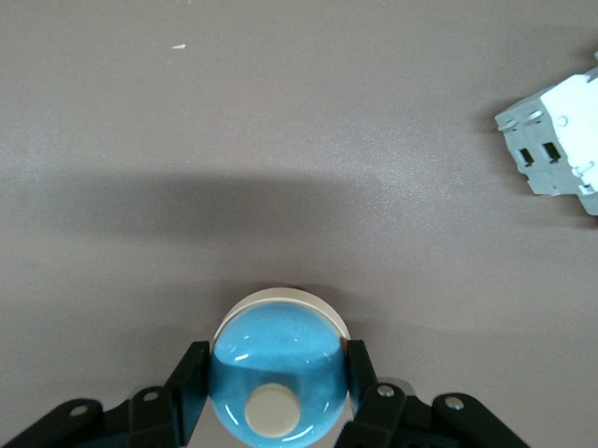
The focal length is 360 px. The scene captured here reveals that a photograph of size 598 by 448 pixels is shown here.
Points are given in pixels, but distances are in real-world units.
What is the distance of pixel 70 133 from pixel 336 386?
6.60 inches

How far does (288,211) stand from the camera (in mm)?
173

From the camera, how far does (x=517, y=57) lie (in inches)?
6.42

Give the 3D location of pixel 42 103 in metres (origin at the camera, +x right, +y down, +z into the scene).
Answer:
(-0.124, -0.059, 0.172)

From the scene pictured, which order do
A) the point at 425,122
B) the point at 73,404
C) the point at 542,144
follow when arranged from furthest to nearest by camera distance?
the point at 425,122 → the point at 542,144 → the point at 73,404

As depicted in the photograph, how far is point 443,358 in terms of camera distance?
0.582 ft

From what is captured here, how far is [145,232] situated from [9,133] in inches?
3.20

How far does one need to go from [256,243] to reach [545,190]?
0.437 feet

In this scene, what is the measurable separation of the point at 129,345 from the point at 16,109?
128mm

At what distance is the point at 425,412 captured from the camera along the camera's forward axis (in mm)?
110

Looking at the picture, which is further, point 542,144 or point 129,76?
point 129,76

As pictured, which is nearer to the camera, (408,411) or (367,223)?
(408,411)

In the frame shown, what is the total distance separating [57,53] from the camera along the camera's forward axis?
0.170m

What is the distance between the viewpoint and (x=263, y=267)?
0.176 meters

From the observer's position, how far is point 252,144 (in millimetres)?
171

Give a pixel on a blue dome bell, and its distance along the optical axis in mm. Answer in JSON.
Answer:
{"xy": [277, 369], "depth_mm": 131}

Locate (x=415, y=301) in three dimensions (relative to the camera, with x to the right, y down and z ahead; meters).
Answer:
(0.055, 0.037, 0.175)

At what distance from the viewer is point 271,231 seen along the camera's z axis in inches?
6.87
